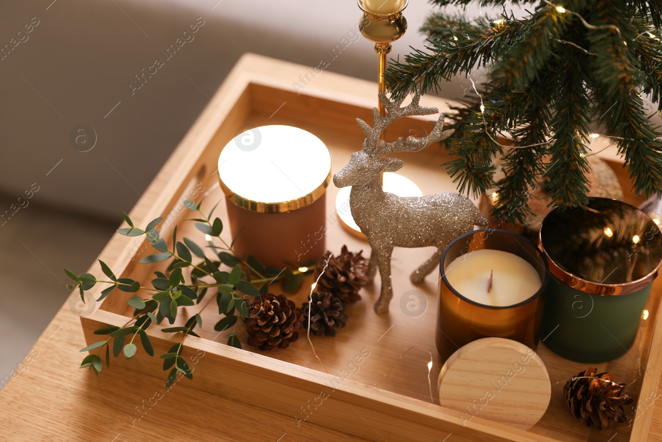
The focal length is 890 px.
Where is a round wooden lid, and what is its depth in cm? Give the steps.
Position in the image: (496, 383)
Endpoints: (439, 374), (550, 391)
Span in pixels = sqrt((550 - 439)**2 + (391 - 374)**2) = 112 px
Physical span ~ 7.0 cm
Depth = focal length * physical span / span in pixels = 890 * 7.0 / 112 = 55.6 cm
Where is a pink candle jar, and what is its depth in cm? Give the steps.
Position in the image: (277, 194)
Endpoints: (267, 126), (283, 264)
Span in pixels = sqrt((283 - 267)**2 + (264 - 126)**2) = 139 px
Physical span ~ 10.3 cm
Depth = focal length * physical span / span in pixels = 890 * 10.3 / 139 = 65.9 cm
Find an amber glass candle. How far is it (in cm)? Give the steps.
Position in the image: (484, 315)
Endpoints: (444, 359), (519, 236)
Span in pixels = sqrt((519 - 444)**2 + (359 - 236)**2) = 144 px
Physical span ~ 9.3 cm
Depth = focal length * physical span / span in pixels = 890 * 9.3 / 144 = 57.5 cm
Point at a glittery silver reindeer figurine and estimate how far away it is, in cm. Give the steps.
Position in the image: (394, 208)
Endpoints: (380, 93), (416, 282)
Span in pixels = sqrt((416 - 380)**2 + (282 - 93)**2) = 192 px
Physical span ~ 13.3 cm
Depth = focal length * physical span / span in pixels = 890 * 13.3 / 192 = 61.7 cm
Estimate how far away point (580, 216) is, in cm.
58.6
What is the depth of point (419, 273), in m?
0.670
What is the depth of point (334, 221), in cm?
72.9
